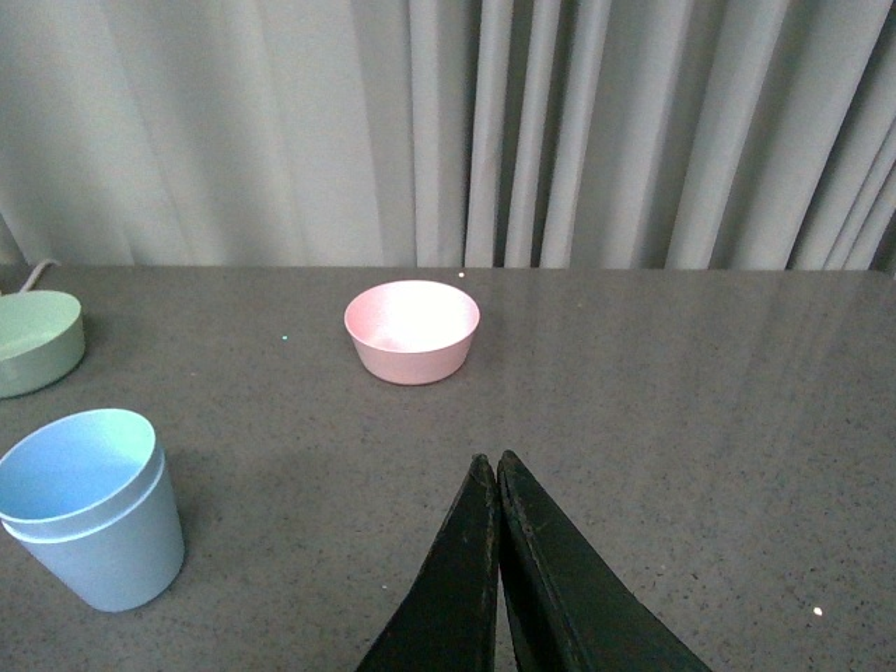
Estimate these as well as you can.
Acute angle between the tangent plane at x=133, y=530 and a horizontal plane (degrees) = 83
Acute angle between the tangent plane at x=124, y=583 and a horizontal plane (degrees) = 84
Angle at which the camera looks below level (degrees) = 33
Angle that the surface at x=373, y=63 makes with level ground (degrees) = 87
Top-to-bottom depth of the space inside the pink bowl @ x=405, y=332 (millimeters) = 44
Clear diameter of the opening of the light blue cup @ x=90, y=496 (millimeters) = 71
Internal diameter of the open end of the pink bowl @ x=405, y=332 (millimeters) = 116
